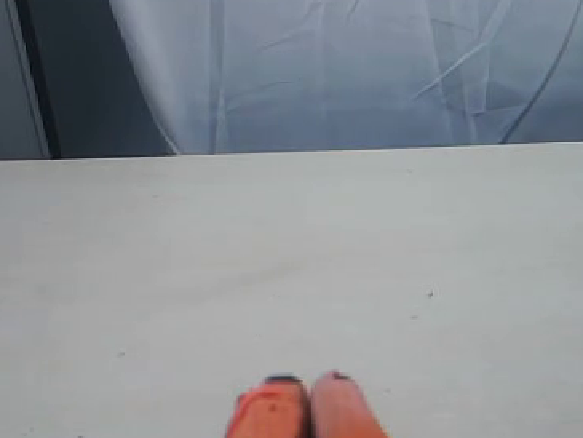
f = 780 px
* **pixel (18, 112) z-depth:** 42.3 in
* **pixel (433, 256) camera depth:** 20.6 in
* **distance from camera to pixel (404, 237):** 21.6 in
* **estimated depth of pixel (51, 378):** 17.0 in
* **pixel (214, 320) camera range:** 18.5 in
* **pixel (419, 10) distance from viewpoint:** 28.5 in
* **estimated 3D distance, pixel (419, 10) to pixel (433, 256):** 11.6 in
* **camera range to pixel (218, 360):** 17.2 in
